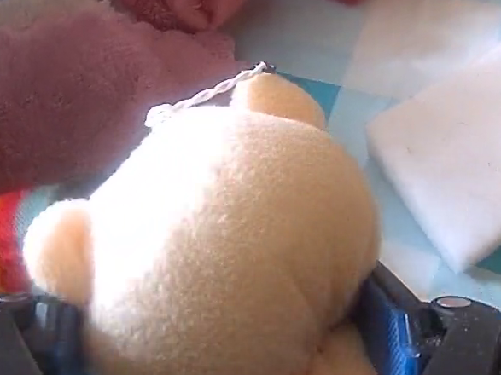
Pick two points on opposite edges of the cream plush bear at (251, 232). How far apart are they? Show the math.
True span ≈ 5.9 cm
Opposite edges: (93, 374), (343, 150)
Span in the image = √((343 - 93)² + (374 - 150)²) = 336 px
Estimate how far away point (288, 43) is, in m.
0.263
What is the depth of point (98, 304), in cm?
10.1
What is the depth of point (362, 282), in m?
0.112
